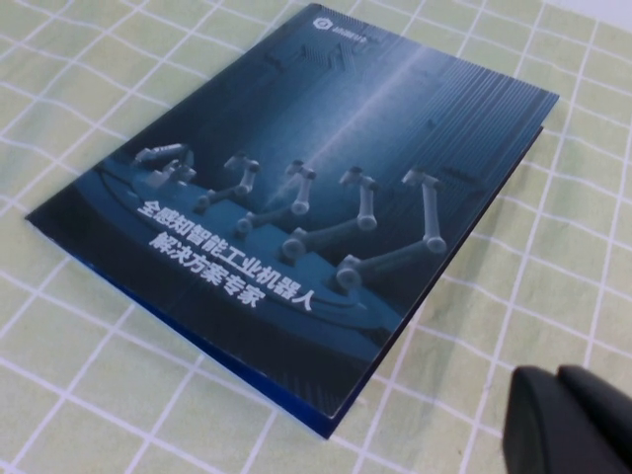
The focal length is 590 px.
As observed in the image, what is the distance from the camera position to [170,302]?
31.7 centimetres

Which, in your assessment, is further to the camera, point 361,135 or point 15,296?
point 361,135

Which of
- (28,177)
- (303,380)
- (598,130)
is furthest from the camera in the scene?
(598,130)

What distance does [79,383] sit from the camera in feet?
0.97

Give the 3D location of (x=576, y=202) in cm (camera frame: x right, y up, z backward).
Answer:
(18.1, 3.4, -40.9)

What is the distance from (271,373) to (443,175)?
181mm

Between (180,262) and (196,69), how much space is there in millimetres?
177

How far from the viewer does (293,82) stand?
433 millimetres

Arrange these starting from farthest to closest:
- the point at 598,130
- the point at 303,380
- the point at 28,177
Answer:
the point at 598,130, the point at 28,177, the point at 303,380

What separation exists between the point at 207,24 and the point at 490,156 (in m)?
0.24

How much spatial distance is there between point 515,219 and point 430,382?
0.14 m

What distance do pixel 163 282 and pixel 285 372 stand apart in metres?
0.09

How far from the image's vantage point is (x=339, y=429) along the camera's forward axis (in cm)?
29.9

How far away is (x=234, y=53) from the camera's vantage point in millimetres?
455

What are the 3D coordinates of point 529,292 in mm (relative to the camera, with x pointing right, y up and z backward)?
(132, -24, -361)

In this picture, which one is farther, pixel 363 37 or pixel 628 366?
pixel 363 37

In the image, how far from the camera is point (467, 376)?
0.32m

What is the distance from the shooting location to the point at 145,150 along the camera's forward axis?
0.38 m

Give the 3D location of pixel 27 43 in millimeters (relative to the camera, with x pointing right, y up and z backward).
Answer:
(-205, 151, -432)

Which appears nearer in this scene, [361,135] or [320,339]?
[320,339]

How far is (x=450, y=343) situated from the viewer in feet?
1.10

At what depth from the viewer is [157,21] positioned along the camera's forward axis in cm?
46.6
